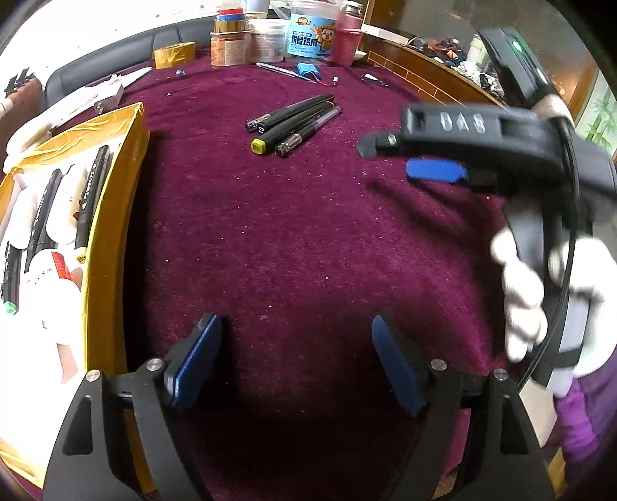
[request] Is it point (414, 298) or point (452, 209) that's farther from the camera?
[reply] Point (452, 209) is deeper.
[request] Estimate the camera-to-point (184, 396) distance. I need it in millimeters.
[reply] That's 64mm.
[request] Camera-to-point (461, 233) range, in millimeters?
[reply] 187mm.
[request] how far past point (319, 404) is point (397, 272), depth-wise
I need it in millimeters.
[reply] Depth difference is 49mm.
